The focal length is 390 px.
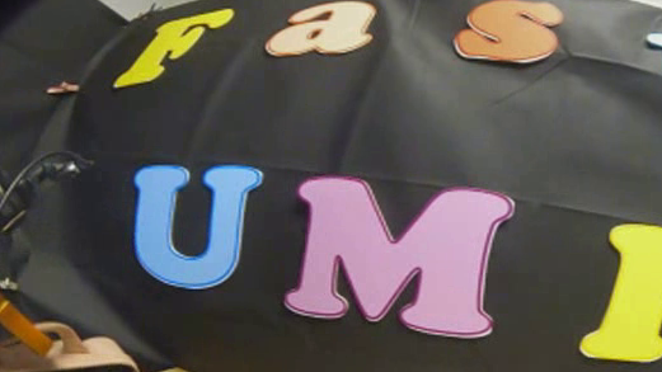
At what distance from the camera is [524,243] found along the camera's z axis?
541mm

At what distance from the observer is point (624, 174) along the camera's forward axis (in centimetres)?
49.1

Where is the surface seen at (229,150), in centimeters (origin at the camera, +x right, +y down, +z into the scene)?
(-23.0, -10.1, 80.5)

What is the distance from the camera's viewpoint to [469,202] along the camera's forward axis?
1.916ft

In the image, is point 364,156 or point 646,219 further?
point 364,156

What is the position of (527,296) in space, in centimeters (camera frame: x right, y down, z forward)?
(30.9, 19.5, 52.5)

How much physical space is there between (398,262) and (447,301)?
111 millimetres

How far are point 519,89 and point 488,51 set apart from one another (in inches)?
4.40

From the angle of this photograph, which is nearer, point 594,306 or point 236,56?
point 594,306

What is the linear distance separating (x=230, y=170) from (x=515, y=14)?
2.140ft

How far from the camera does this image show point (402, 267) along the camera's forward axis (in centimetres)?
61.3

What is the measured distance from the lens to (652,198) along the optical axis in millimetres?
464

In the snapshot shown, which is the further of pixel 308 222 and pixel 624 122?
pixel 308 222

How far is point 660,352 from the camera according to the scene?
1.331 ft

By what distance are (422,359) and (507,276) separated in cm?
22.4

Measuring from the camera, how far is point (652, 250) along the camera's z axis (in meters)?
0.45

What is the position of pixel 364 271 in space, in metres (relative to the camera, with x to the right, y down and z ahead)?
(0.057, 0.163, 0.640)

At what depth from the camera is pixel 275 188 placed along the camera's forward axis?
74.5 centimetres

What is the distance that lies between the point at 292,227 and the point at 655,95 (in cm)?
71.4

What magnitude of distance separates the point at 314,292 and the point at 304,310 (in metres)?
0.05

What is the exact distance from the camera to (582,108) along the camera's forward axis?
1.773ft
